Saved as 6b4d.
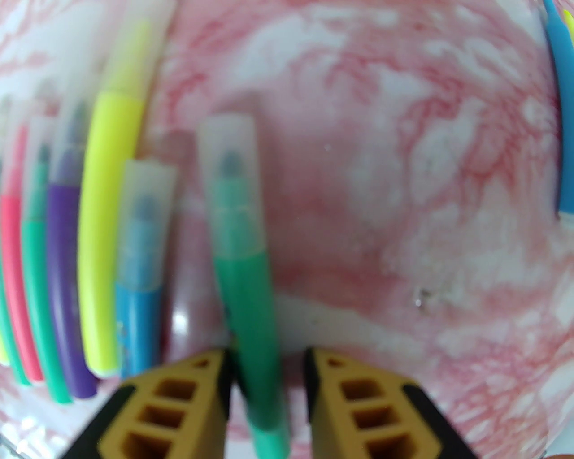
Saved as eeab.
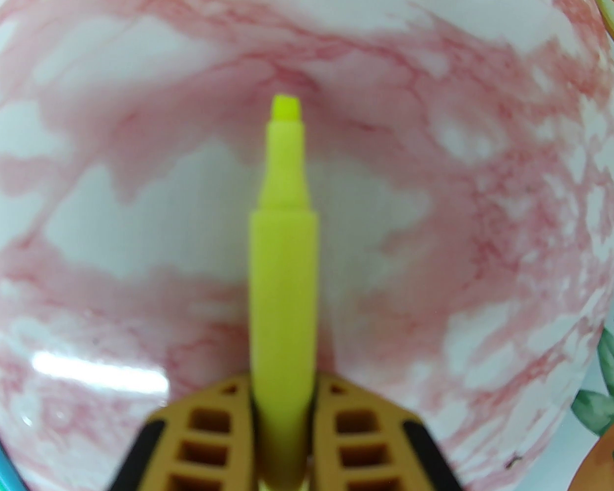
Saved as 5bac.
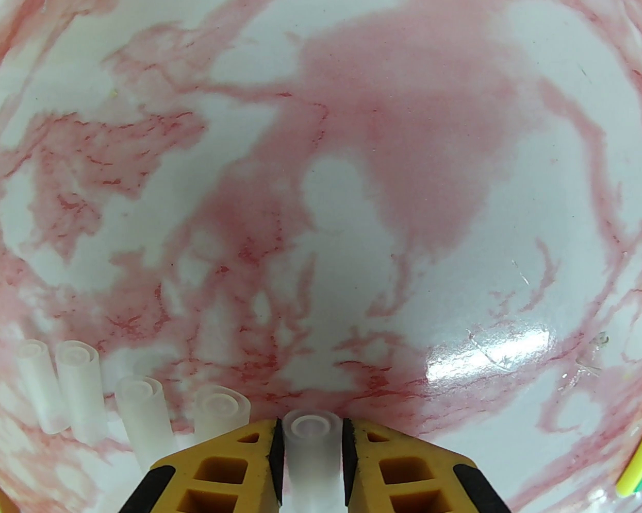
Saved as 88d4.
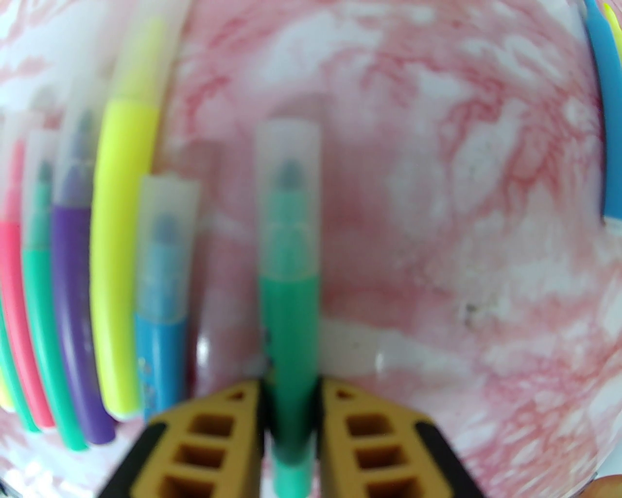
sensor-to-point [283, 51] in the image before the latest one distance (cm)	7
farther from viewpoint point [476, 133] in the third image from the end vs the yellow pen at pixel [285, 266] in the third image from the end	point [476, 133] in the third image from the end
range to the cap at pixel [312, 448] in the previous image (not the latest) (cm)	8
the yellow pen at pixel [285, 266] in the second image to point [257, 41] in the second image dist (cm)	6
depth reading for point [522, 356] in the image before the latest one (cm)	8
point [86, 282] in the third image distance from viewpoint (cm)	8
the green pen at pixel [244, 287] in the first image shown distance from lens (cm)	8
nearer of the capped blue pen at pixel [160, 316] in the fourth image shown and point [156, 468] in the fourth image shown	point [156, 468] in the fourth image shown
